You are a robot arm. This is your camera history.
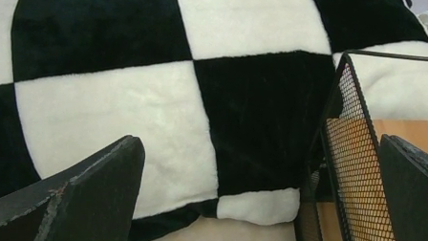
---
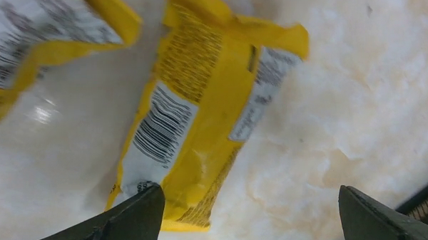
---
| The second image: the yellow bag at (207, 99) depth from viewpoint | 11.3 cm |
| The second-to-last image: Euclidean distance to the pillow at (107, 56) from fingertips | 26.4 cm |
